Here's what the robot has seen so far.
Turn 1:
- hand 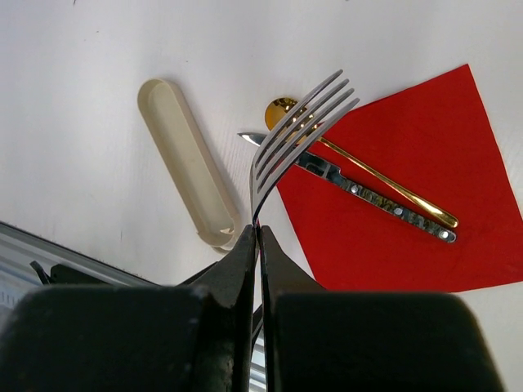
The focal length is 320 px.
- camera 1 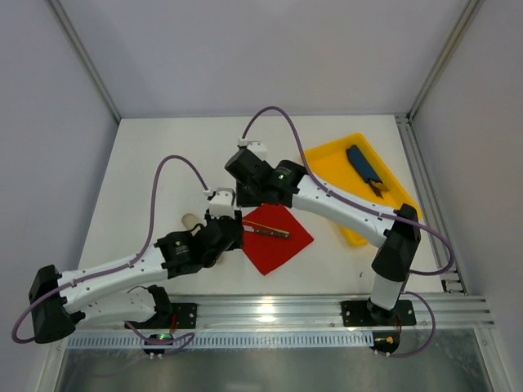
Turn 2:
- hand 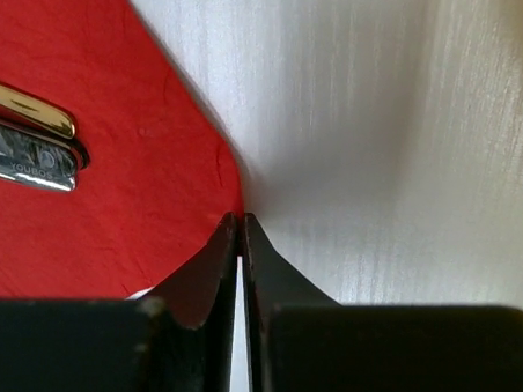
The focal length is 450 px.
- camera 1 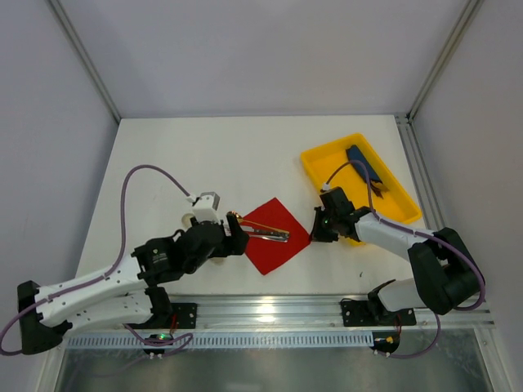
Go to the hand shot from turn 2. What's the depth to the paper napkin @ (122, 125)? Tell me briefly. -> 15.1 cm from the camera.
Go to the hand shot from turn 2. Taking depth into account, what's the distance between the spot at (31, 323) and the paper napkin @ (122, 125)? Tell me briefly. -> Straight line: 12.6 cm.
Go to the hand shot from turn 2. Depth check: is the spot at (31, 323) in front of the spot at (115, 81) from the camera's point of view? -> yes
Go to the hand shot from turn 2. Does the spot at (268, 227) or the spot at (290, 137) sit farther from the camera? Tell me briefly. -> The spot at (268, 227) is deeper.
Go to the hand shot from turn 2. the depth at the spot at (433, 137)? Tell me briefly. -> Around 12.0 cm.
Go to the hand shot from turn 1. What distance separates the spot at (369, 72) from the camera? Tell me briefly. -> The camera is 28.9 cm from the spot at (369, 72).
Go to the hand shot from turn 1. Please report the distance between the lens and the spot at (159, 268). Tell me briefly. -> 40.9 cm or so.
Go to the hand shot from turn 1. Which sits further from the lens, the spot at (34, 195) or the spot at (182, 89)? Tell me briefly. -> The spot at (34, 195) is further.
